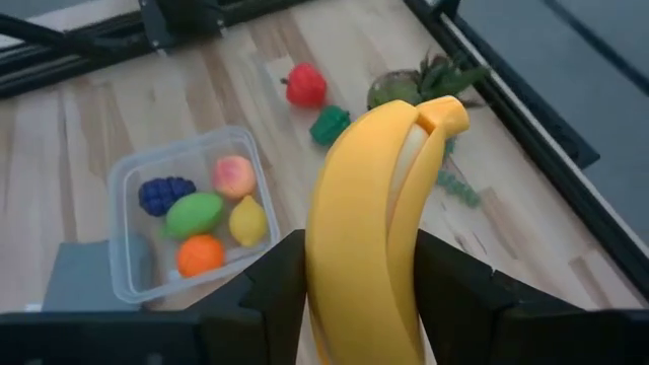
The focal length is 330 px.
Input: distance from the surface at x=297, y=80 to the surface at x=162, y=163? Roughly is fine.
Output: About 20 cm, straight-line.
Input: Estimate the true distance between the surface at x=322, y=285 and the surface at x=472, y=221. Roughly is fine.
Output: It comes to 36 cm.
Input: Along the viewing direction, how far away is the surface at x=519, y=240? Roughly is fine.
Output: Around 39 cm.
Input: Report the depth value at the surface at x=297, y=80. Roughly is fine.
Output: I'd say 44 cm.
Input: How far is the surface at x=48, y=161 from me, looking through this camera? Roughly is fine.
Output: Roughly 46 cm.
